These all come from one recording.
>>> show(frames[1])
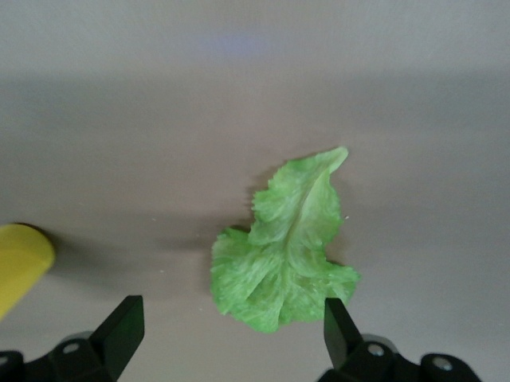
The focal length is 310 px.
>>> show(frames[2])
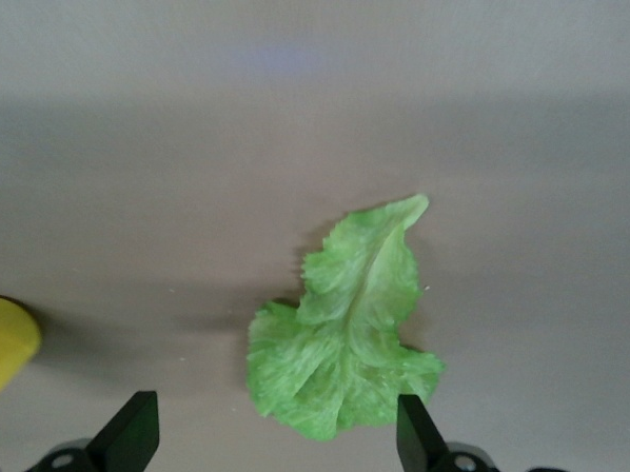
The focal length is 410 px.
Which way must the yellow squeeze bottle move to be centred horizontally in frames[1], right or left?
right
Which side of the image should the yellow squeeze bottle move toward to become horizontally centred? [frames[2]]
right
